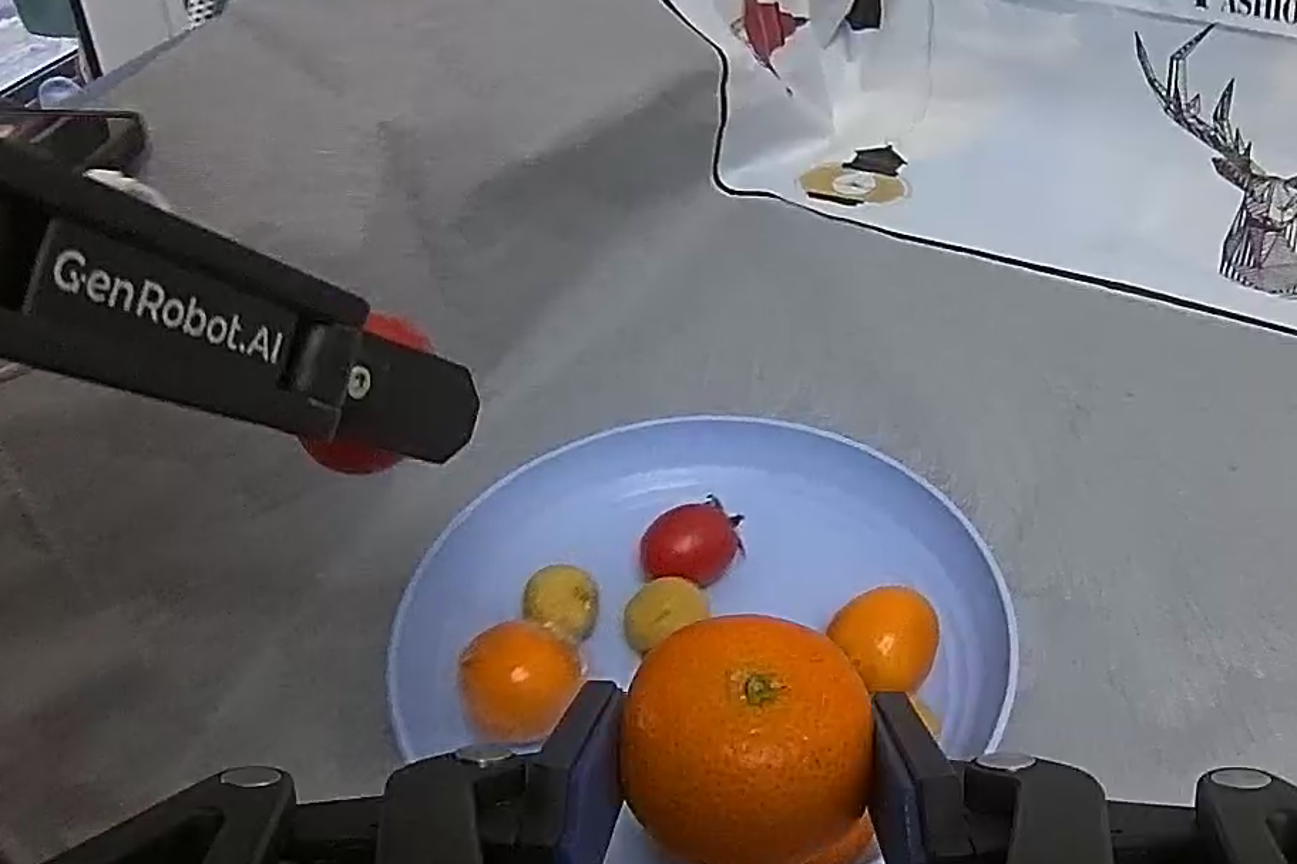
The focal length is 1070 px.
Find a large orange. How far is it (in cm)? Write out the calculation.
Pixel: (748, 740)
Edges: (621, 745), (872, 745)
Span in the image = 872 - 621 = 251 px
Actual span ~ 3.0 cm
Depth = focal length * actual span / span in the image = 1070 * 3.0 / 251 = 12.8 cm
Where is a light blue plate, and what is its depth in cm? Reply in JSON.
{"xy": [873, 491], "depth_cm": 37.5}
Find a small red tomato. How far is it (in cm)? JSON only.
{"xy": [691, 544], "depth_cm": 35.2}
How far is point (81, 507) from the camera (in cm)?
28.8
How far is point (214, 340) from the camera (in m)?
0.103
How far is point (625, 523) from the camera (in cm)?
38.1
